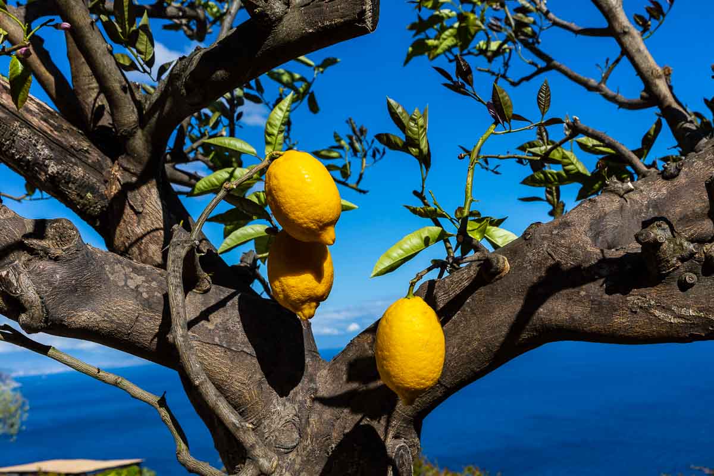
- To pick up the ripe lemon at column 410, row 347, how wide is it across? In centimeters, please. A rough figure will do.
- About 5 centimeters across.
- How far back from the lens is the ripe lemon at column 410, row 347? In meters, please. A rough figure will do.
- It's 0.55 meters away.
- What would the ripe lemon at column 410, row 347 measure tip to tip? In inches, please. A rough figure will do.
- Approximately 3 inches.
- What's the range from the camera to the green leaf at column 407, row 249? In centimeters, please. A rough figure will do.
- That's 65 centimeters.
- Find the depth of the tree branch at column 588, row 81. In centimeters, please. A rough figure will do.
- I'd say 101 centimeters.
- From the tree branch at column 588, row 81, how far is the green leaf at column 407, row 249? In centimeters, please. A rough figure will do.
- The distance is about 51 centimeters.
